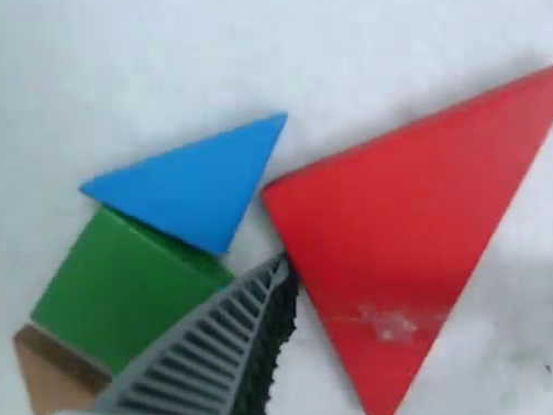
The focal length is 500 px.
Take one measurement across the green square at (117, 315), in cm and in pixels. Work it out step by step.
Physical size ≈ 3.6 cm
Opposite edges: (88, 360), (168, 238)
Size in pixels = sqrt((168 - 88)^2 + (360 - 238)^2) = 146 px
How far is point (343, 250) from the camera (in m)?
0.11
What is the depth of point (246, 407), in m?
0.09
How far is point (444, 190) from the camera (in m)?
0.11
